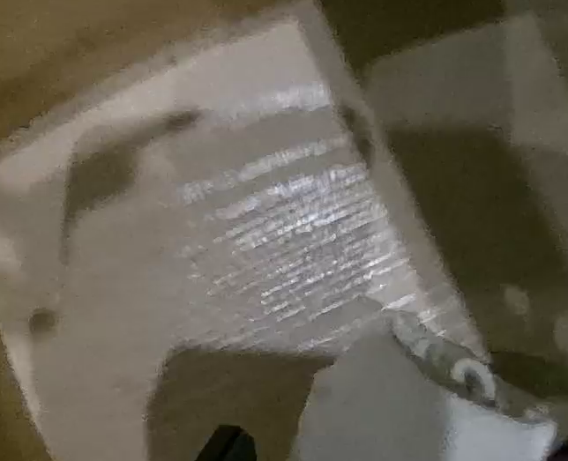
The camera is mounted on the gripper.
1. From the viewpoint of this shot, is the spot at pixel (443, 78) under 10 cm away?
No.
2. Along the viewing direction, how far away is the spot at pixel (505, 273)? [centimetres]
Roughly 13.9 cm.
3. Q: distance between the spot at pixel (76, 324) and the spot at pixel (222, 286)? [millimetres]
Roughly 45 mm.
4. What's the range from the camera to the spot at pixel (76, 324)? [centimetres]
Roughly 14.6 cm.
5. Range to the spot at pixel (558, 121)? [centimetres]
Roughly 14.6 cm.
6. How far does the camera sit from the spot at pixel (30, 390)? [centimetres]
Roughly 14.3 cm.
